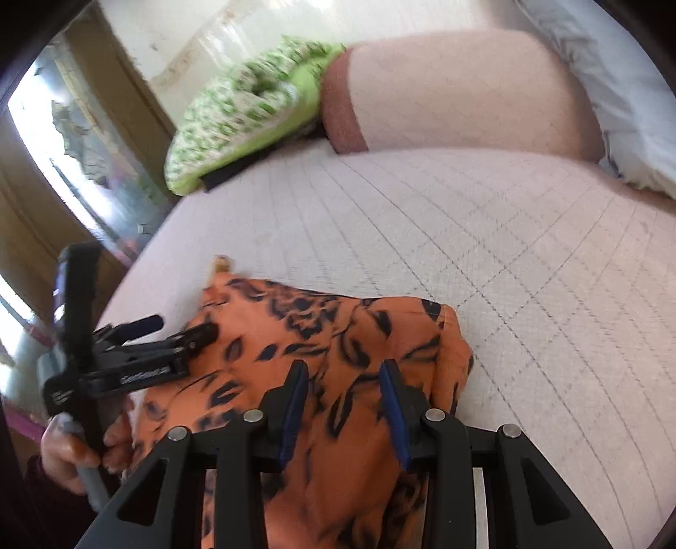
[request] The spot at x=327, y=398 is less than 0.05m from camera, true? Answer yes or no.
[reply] no
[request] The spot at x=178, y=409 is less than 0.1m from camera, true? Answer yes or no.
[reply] no
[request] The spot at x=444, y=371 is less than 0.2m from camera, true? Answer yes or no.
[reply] yes
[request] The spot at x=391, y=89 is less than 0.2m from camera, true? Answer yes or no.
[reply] no
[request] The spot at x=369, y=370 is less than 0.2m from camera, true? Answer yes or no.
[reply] yes
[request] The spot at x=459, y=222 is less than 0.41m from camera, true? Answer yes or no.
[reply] yes
